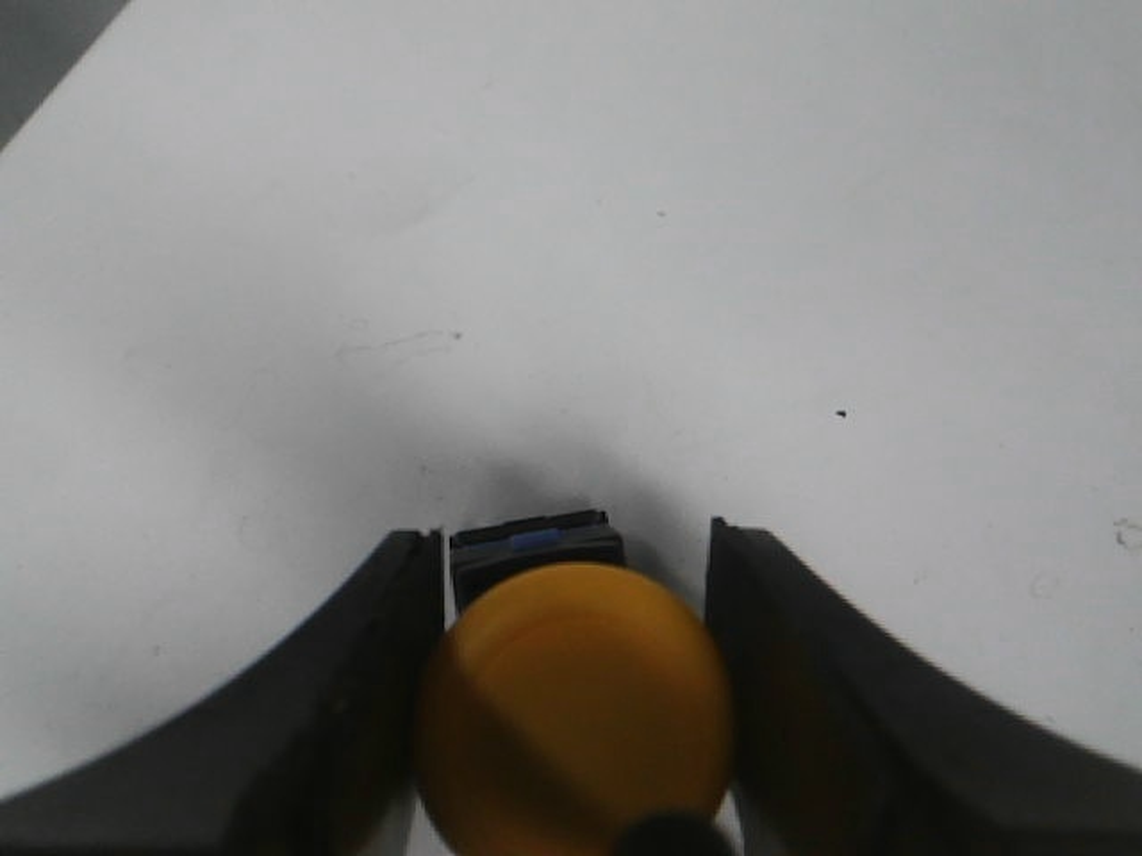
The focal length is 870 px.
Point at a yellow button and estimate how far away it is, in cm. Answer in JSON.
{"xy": [577, 717], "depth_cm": 10.0}
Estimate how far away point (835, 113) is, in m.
0.190
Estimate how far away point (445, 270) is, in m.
0.179
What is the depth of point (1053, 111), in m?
0.196
